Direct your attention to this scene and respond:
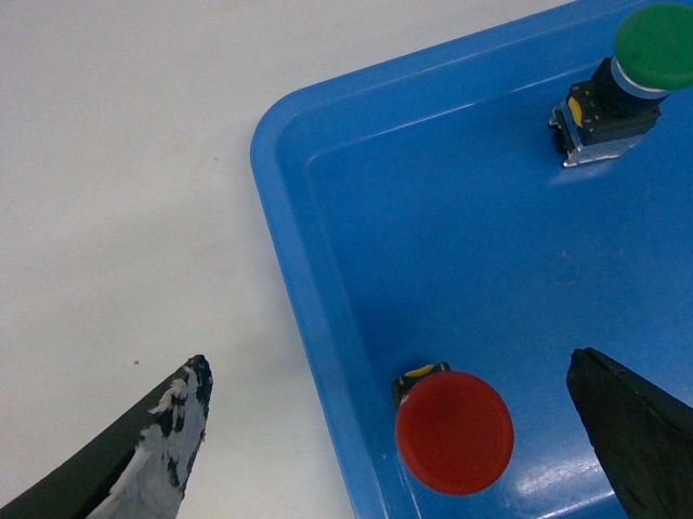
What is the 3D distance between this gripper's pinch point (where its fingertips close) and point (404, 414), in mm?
45

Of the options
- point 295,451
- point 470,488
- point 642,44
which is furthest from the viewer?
point 295,451

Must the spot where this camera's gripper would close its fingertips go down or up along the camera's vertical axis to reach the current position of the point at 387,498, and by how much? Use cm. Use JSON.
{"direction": "down", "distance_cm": 7.0}

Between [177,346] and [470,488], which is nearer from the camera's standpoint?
[470,488]

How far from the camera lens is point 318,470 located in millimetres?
210

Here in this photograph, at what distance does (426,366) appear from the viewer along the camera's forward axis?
0.708 feet

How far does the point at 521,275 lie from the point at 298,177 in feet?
0.416

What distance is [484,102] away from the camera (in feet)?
0.810

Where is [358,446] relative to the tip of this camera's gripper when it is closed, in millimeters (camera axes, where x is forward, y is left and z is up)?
(83, 8, -49)

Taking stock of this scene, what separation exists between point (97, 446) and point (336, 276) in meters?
0.162

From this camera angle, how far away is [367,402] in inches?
7.90

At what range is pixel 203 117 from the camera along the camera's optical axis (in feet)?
0.846

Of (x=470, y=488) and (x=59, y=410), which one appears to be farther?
(x=59, y=410)

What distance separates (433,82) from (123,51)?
0.195 m

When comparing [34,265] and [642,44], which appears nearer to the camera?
[642,44]

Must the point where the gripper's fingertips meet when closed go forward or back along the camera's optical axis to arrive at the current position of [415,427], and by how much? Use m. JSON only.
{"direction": "forward", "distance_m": 0.038}

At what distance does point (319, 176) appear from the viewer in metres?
0.242

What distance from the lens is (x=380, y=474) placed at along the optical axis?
0.604 feet

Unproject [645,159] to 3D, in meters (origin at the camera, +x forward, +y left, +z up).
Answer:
(0.234, -0.154, 0.063)

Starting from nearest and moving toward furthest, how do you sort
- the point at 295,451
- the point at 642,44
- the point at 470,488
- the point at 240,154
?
1. the point at 470,488
2. the point at 642,44
3. the point at 295,451
4. the point at 240,154

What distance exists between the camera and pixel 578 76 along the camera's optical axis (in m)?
0.246

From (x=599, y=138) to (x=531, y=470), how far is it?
0.159 meters

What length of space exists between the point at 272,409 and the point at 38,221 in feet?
0.566

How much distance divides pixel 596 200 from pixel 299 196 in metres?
0.156

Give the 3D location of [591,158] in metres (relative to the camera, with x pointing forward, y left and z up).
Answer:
(0.227, -0.121, 0.061)

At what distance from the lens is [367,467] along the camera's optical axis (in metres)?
0.181

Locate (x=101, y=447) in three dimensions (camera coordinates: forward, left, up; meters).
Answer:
(0.070, 0.041, -0.028)
